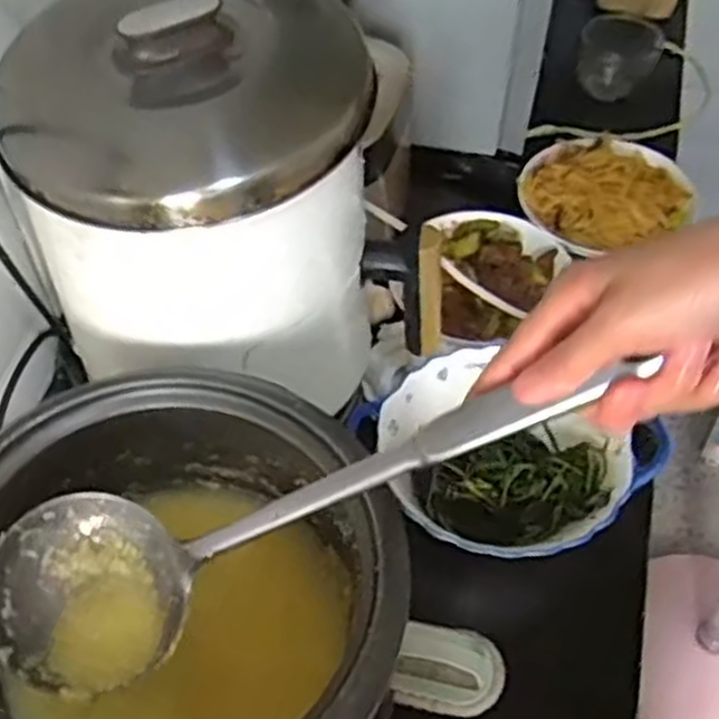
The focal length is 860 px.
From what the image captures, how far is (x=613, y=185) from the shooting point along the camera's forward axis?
3.230 ft

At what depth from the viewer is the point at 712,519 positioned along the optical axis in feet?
5.650

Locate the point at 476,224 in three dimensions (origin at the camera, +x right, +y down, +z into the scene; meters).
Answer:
(0.123, -0.143, 0.960)

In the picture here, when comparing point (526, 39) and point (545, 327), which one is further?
point (526, 39)

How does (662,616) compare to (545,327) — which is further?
(662,616)

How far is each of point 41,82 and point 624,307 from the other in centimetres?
37.6

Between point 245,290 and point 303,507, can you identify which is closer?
point 303,507

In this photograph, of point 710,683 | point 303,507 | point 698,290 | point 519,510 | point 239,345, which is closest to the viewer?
point 698,290

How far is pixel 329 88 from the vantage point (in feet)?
1.995

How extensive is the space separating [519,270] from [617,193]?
0.504 feet

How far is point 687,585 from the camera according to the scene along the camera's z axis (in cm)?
154.3

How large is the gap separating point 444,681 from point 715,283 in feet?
1.332

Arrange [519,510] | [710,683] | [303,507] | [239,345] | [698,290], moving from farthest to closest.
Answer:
[710,683], [519,510], [239,345], [303,507], [698,290]

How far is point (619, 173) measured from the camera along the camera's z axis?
1002 millimetres

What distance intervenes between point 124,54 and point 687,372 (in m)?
0.368

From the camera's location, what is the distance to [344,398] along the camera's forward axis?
74.3 centimetres

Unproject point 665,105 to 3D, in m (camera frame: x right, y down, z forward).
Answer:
(0.378, -0.313, 1.146)

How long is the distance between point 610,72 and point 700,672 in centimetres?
96.9

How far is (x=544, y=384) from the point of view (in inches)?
14.68

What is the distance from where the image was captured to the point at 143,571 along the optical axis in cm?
48.9

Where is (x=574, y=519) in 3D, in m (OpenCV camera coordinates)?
(0.170, 0.129, 0.700)

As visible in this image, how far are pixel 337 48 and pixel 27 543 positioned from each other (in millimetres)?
374

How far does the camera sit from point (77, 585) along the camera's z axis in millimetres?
484
